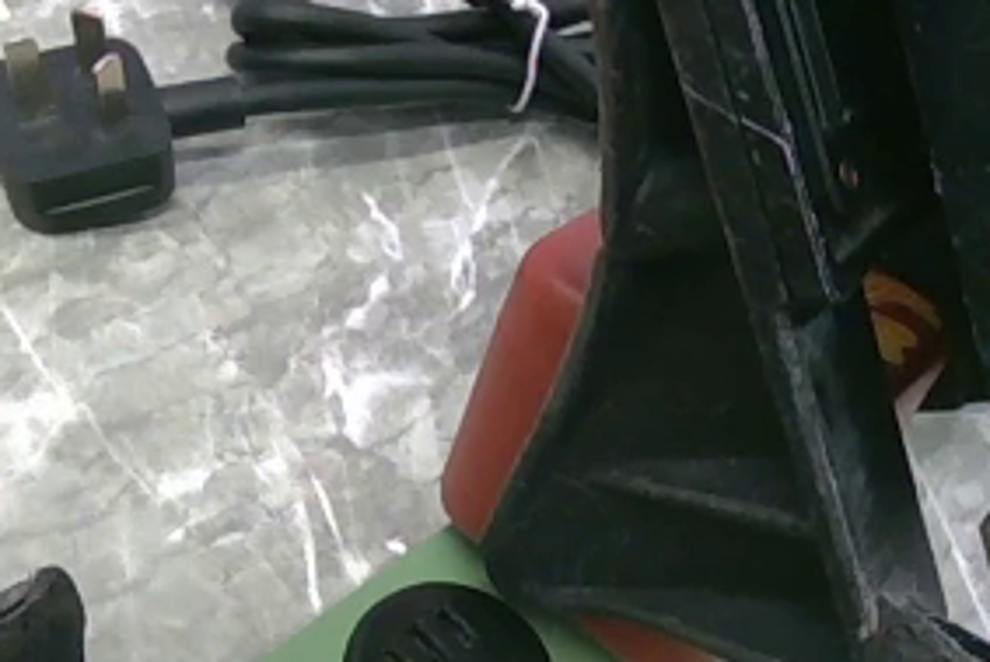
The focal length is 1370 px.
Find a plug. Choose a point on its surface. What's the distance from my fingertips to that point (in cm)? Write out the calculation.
Where the fingertips would meet: at (465, 624), depth ≈ 14.9 cm
Plug: at (78, 120), depth ≈ 27.4 cm
Ahead = object depth − fingertip depth = 27.4 − 14.9 = 12.5 cm
Right of the fingertips ≈ -8.3 cm
Down from the fingertips ≈ -8.6 cm
Straight-line distance = √(ahead² + right² + down²) = √(12.5² + (-8.3)² + (-8.6)²) = 17.3 cm
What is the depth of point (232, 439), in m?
0.272
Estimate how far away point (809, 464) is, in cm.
15.4
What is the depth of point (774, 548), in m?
0.182
